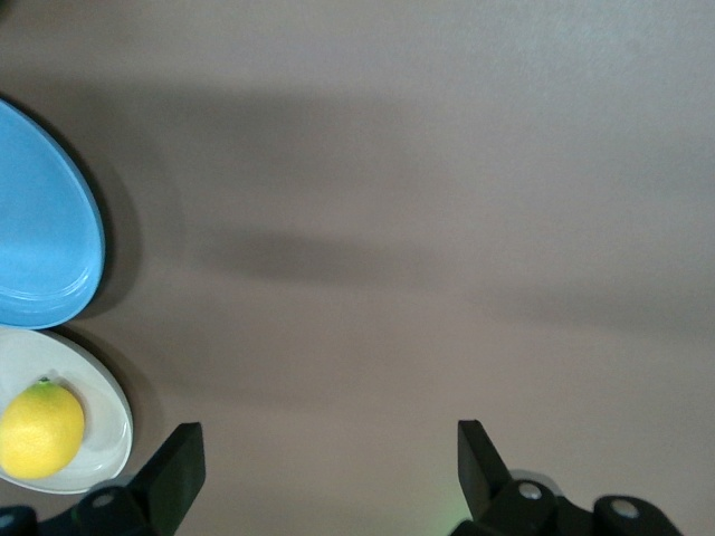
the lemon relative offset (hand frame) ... left by 26.7 centimetres, down by 10.5 centimetres and forward by 20.2 centimetres
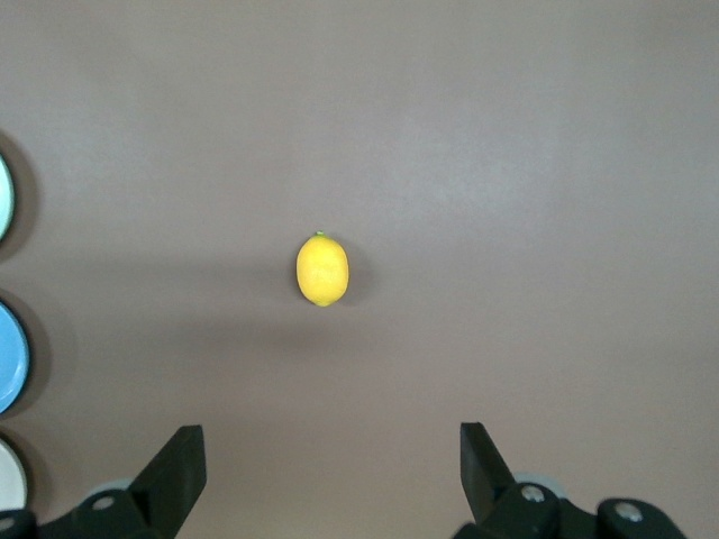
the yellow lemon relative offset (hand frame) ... left by 3.2 centimetres, up by 2.0 centimetres and forward by 35.9 centimetres
